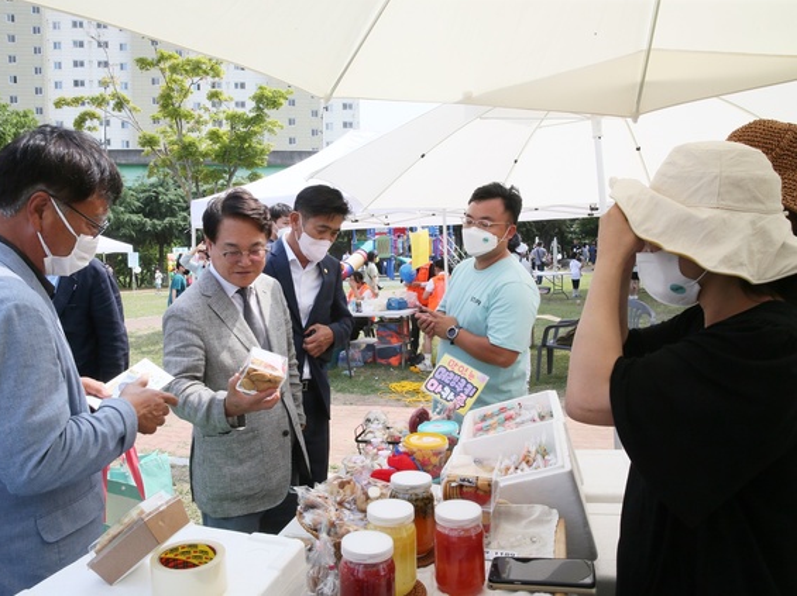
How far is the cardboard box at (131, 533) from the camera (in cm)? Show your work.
Endpoints: (93, 571), (180, 498)
Real span ≈ 24.8 cm
Apparent span = √((180 − 93)² + (571 − 498)²) = 114 px
Focal length ≈ 570 px
Depth = focal length × real span / apparent span = 570 × 24.8 / 114 = 124.0 cm
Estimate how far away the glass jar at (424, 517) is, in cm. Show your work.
Endpoints: (419, 470), (419, 563)
Real span ≈ 25.8 cm
Apparent span = 563 − 470 = 93 px
Depth = focal length × real span / apparent span = 570 × 25.8 / 93 = 158.1 cm
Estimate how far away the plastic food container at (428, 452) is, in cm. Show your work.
Endpoints: (402, 446), (449, 446)
Real span ≈ 17.2 cm
Apparent span = 449 − 402 = 47 px
Depth = focal length × real span / apparent span = 570 × 17.2 / 47 = 208.6 cm
